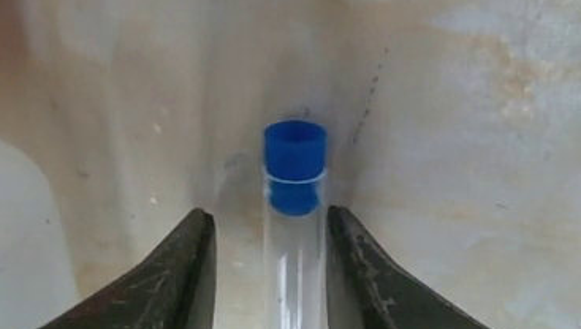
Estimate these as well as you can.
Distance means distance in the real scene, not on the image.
what is distance between point (526, 84) and point (160, 149)
Approx. 0.077 meters.
Quick one: depth of point (330, 241)?
Approx. 0.137 meters.
Between point (330, 241) and point (312, 245), how far is it?
Approx. 0.019 meters.
Does point (312, 245) lie beyond 0.3 meters of the camera? (Y/N)
N.
